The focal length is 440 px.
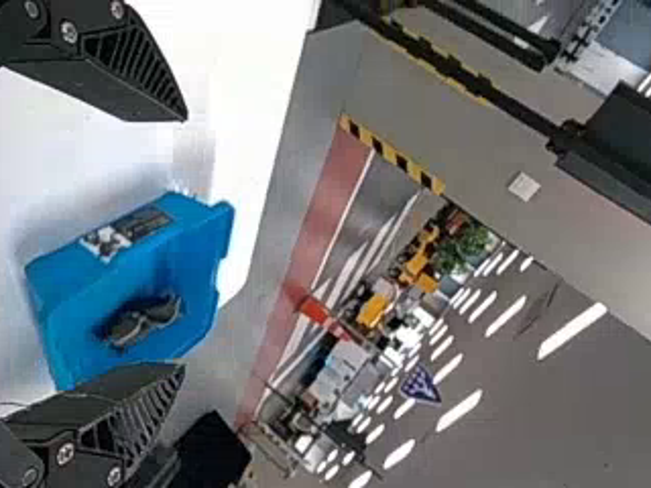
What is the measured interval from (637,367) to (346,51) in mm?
3244

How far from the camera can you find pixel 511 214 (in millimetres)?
2439

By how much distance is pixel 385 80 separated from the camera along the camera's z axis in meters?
2.481

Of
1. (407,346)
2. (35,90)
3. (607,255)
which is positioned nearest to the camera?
(35,90)

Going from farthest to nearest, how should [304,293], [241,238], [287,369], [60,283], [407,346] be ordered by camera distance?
[407,346]
[287,369]
[304,293]
[241,238]
[60,283]

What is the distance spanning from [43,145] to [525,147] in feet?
7.429

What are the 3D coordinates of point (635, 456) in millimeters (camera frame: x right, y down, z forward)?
(2000, 1375, 2733)

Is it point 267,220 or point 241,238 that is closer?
point 241,238

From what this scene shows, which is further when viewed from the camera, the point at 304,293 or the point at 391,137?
the point at 304,293

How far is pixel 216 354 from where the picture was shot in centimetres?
394.2

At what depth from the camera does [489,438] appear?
4667 mm

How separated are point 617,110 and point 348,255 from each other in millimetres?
4415

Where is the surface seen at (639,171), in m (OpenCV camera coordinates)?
(0.995, -0.229, 1.340)

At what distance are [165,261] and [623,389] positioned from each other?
3.857 m

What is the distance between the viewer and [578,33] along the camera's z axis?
1057.3cm

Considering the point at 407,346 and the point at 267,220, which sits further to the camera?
the point at 407,346

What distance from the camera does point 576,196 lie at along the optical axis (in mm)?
2179

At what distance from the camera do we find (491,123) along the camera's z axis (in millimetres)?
2249

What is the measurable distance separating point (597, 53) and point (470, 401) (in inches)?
387.53

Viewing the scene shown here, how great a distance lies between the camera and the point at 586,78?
441.14 inches

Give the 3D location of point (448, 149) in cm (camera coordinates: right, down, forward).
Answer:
(69.7, -53.7, 246.2)

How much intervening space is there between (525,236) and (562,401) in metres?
2.341

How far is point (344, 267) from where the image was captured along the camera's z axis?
19.746 ft
